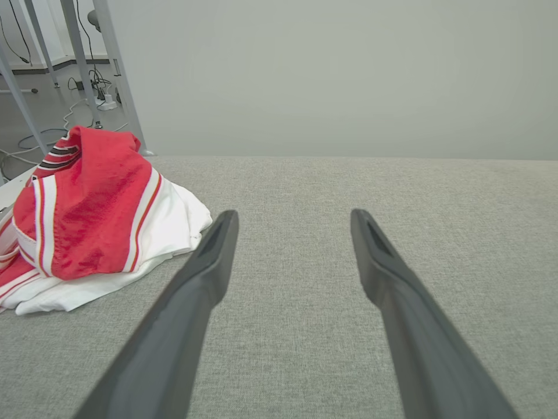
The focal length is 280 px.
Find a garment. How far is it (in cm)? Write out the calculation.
Location: (91, 227)
Edges: (14, 309), (153, 168)
Apparent size = √((153 − 14)² + (309 − 168)²) = 198 px
Actual size ≈ 16.0 cm
Depth = focal length × actual size / apparent size = 280 × 16.0 / 198 = 22.6 cm
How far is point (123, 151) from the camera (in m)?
0.24
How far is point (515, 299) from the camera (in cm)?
22.7
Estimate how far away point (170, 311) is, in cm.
6.7
